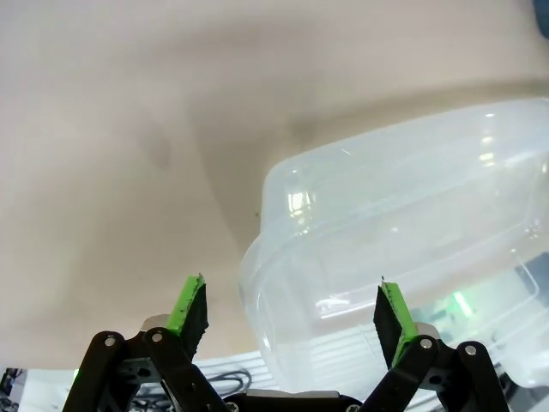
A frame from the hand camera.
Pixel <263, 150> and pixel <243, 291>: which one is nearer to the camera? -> pixel <263, 150>
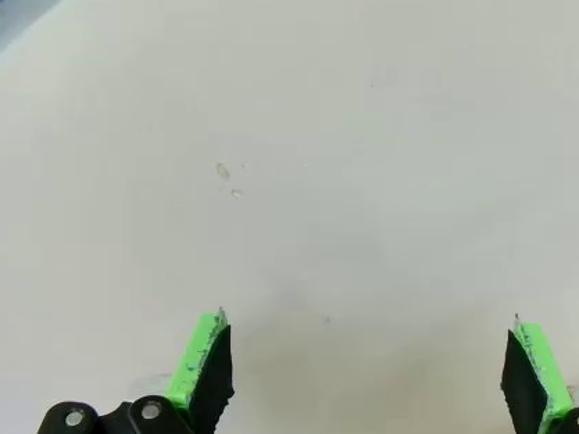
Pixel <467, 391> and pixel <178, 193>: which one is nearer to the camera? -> pixel <467, 391>
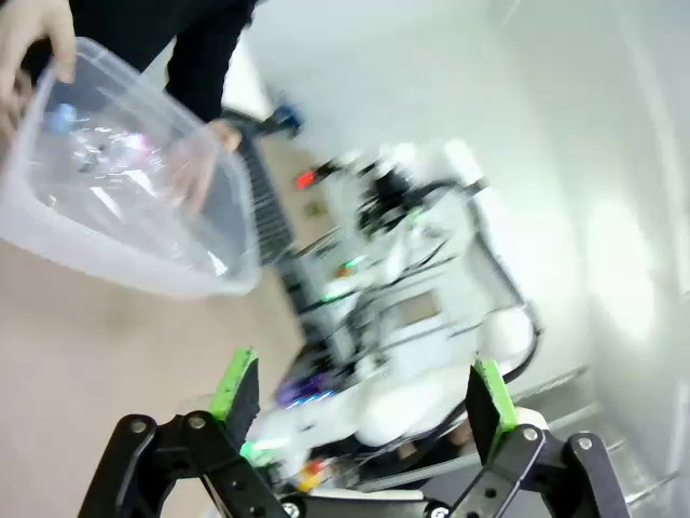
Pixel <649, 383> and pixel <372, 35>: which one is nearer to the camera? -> pixel <649, 383>
